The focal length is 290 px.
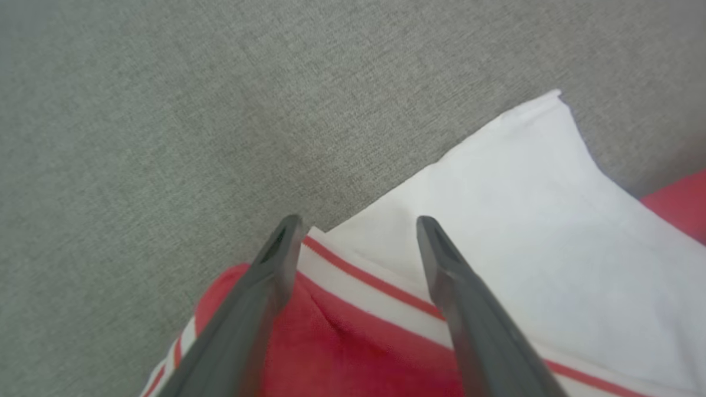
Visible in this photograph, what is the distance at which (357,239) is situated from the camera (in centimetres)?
11.4

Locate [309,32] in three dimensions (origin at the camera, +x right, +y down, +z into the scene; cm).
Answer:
(-1.8, -7.0, 12.3)

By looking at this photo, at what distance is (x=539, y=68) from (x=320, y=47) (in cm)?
10.3

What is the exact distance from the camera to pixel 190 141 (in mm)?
110

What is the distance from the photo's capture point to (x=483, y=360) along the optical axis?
5.9cm

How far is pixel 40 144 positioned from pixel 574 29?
242 mm

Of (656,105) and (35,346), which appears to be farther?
(656,105)

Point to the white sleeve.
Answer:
(531, 227)

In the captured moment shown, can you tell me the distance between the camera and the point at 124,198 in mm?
103

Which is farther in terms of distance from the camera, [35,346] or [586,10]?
[586,10]

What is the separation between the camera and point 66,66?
0.359ft

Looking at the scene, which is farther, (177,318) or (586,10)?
(586,10)

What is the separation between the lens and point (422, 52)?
12.9 centimetres

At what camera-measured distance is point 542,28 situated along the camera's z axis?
14.0 cm

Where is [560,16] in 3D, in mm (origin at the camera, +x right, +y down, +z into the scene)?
(103, -90, 143)

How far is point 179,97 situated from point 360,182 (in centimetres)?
7.9

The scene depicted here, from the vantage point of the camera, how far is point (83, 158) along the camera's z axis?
0.10 m

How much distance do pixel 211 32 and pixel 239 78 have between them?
24mm
